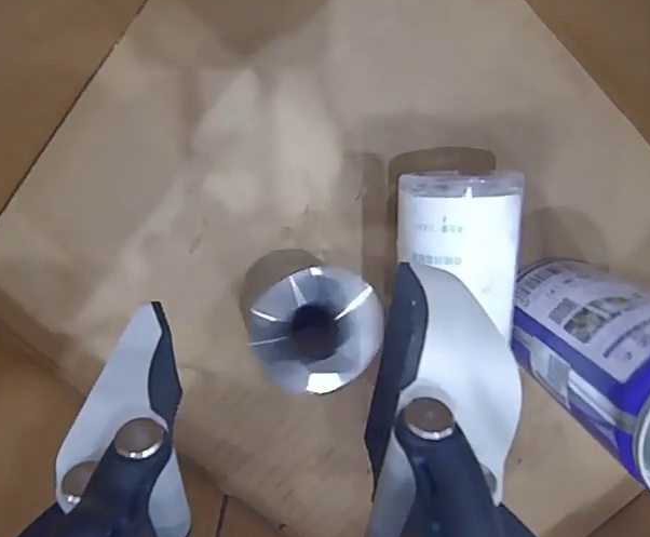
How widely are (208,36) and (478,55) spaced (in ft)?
0.310

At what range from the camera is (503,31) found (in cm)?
18.1

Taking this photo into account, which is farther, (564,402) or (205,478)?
(205,478)

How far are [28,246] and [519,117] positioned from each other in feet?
0.627

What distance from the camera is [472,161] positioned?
193mm

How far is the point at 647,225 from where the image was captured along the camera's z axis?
7.93 inches

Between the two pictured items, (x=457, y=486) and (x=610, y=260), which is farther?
(x=610, y=260)

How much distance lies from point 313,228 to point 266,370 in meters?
0.055

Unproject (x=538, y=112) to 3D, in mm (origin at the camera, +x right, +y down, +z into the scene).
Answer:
(76, -55, 189)

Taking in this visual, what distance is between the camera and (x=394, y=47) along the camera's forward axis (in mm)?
182

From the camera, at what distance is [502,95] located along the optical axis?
18.7 cm

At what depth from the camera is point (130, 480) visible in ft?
0.258

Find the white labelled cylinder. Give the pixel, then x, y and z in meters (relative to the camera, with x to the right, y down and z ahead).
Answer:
[462, 219], at (0.043, -0.014, 0.165)

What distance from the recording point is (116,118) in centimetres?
18.8

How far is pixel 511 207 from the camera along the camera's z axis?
167mm

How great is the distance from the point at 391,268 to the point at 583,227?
0.244ft

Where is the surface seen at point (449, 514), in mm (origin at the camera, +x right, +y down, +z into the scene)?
(17, 35, 74)

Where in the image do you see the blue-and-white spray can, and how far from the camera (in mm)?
[630,350], 144 mm
